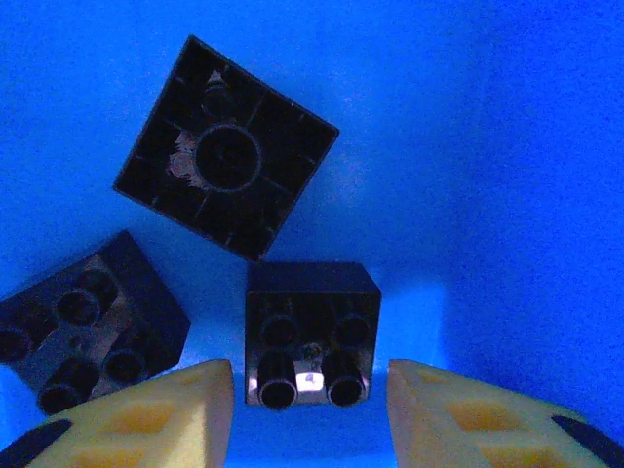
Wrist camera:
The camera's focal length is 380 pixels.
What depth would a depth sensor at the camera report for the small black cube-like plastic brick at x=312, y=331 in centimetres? The distance from the camera to the small black cube-like plastic brick at x=312, y=331 is 9.2 centimetres.
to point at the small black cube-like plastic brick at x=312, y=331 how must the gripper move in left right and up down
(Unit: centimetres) To line the gripper up with the small black cube-like plastic brick at x=312, y=331, it should move 0.1 centimetres right and 1.2 centimetres up.
